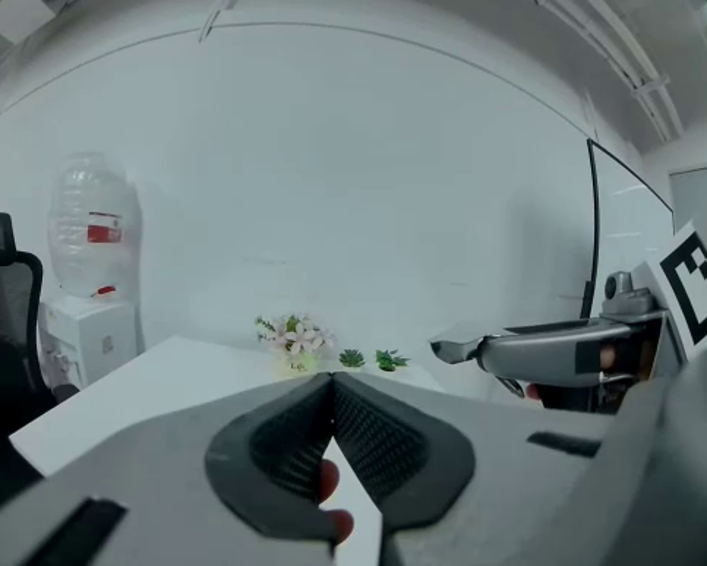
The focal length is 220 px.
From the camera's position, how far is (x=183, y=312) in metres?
0.67

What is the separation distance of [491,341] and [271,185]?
2.492ft

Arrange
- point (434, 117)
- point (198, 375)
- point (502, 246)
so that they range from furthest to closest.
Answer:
point (502, 246)
point (434, 117)
point (198, 375)

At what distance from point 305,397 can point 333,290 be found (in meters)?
0.68

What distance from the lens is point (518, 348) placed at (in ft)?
0.41

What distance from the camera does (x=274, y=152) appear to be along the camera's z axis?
0.67 metres

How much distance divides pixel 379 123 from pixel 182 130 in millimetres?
774

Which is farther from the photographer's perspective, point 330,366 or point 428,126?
point 428,126

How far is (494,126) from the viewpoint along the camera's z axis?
82.0 cm

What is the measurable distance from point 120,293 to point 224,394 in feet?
2.07

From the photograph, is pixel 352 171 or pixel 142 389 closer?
pixel 142 389

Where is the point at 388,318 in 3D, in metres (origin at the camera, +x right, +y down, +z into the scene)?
(0.130, 0.129, 0.813)

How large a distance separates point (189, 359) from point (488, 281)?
1126mm

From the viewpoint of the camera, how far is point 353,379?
102 mm

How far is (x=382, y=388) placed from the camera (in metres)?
0.10

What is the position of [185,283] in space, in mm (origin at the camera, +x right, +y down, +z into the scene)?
(-600, 8, 661)

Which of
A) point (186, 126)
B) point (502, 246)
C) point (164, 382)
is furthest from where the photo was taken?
point (502, 246)

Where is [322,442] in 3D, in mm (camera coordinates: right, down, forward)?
(-14, 80, 98)

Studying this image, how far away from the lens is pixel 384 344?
822 mm

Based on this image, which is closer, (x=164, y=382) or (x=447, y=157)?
(x=164, y=382)

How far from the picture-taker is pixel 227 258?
26.87 inches

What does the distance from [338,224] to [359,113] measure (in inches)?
17.71

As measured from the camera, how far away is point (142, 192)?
58.4 centimetres
